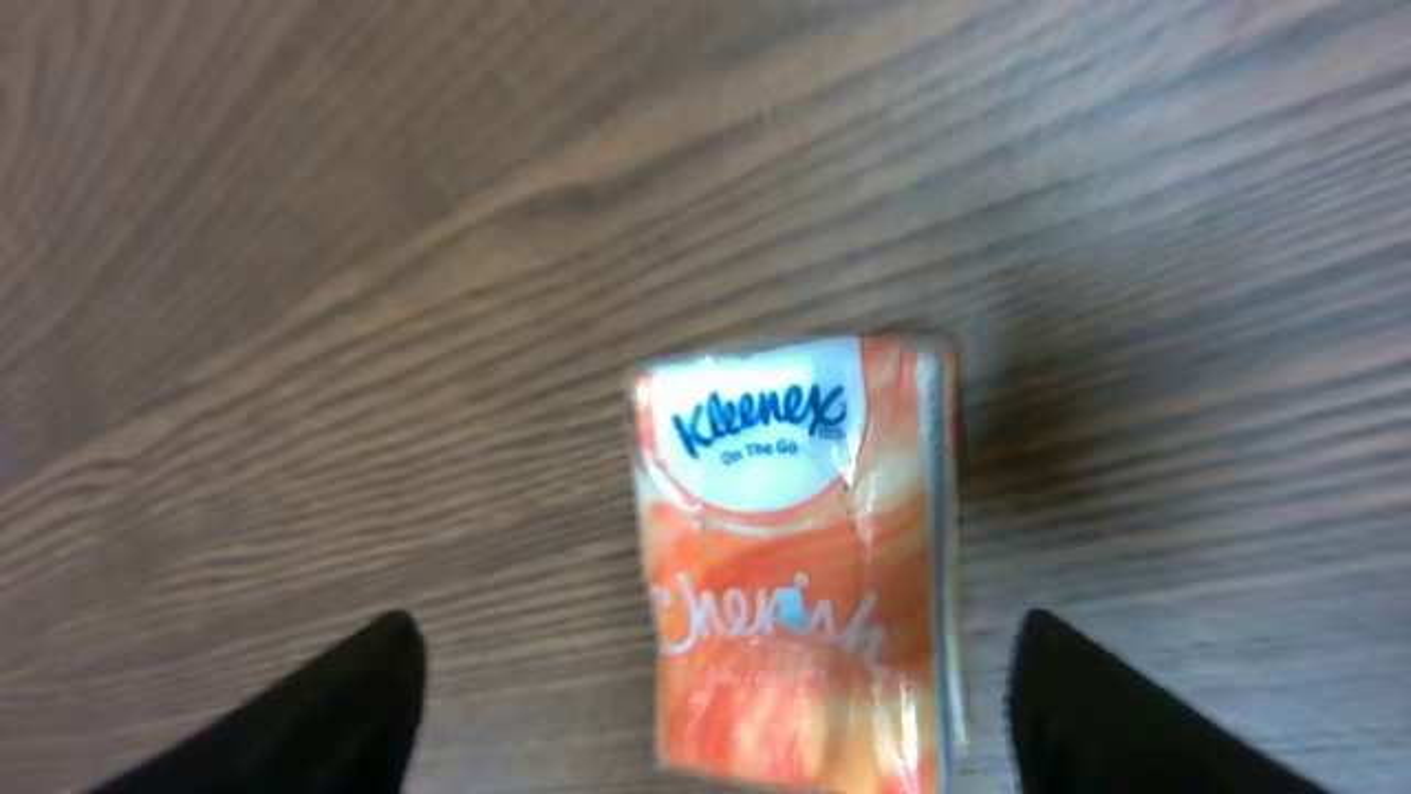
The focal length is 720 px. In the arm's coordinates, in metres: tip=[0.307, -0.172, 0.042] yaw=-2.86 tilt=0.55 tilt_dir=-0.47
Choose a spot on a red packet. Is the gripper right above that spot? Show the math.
Red packet: pixel (796, 431)
Spot straight below the gripper: (751, 602)
Error right in the picture: about 0.006 m
Error up in the picture: about 0.028 m
Picture right, in the arm's axes = (cos(yaw), sin(yaw)) = (cos(-2.86), sin(-2.86)) = (-0.961, -0.278)
Picture up, in the arm's axes = (-sin(yaw), cos(yaw)) = (0.278, -0.961)
Move = error right * picture right + error up * picture up = 0.006 * (-0.961, -0.278) + 0.028 * (0.278, -0.961) = (0.002, -0.029) m
Goal = tip + move = (0.307, -0.172) + (0.002, -0.029) = (0.309, -0.201) m
Distance to move = sqrt(0.002^2 + (-0.029)^2) = 0.029 m
Lined up (within 0.02 m)? 0.029 >= 0.02, so no
